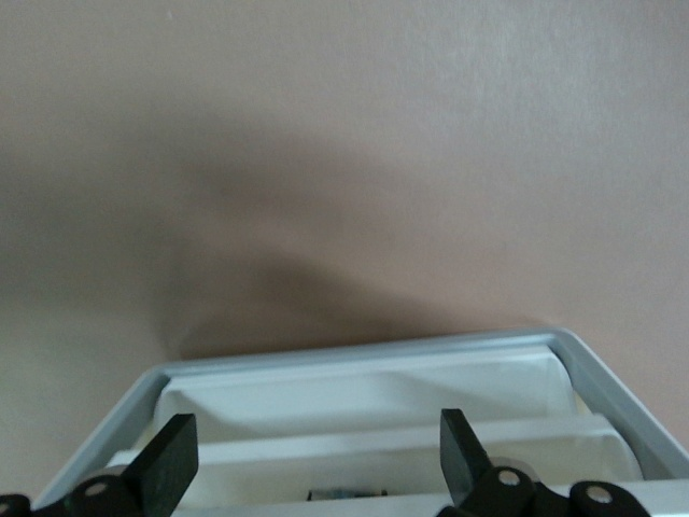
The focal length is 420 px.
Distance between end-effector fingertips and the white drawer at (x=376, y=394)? About 10.6cm
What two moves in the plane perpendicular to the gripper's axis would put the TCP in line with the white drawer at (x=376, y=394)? Right: 2.8cm; down: 3.0cm
